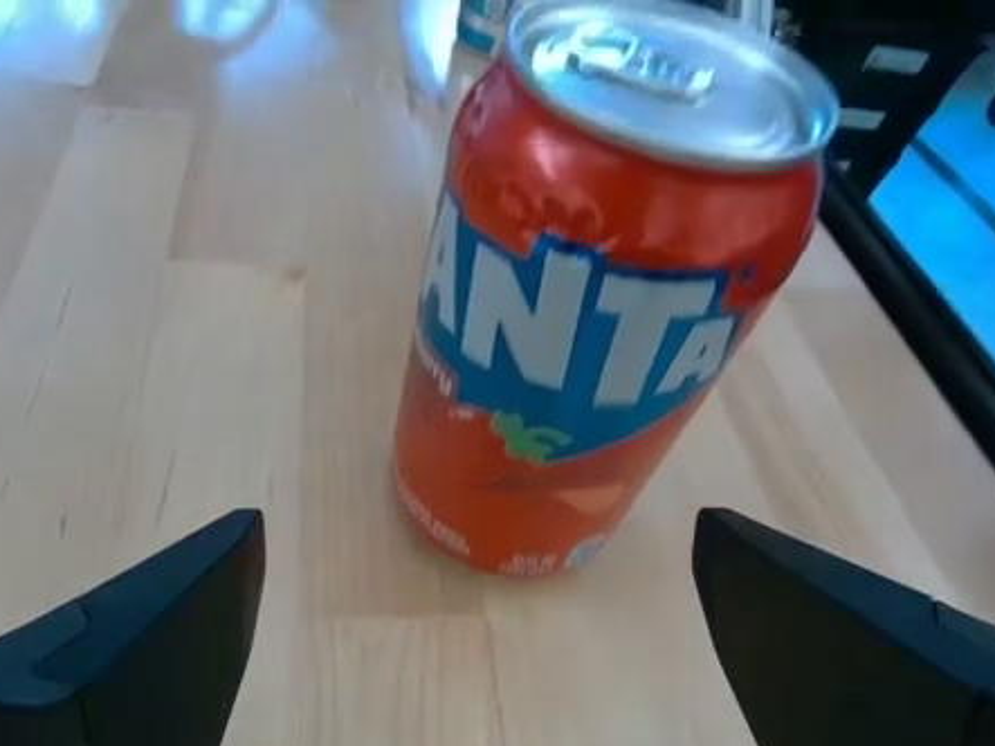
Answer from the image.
gripper pushed 3 centimeters where it points... still short of the can located at x=645, y=124? Reply YES or NO.

NO

Which way, up or down in its own camera frame, should the end effector shift to point directly at the can located at x=645, y=124?

up

does the gripper need to shift right to line up with the can located at x=645, y=124
Reply YES or NO.

YES

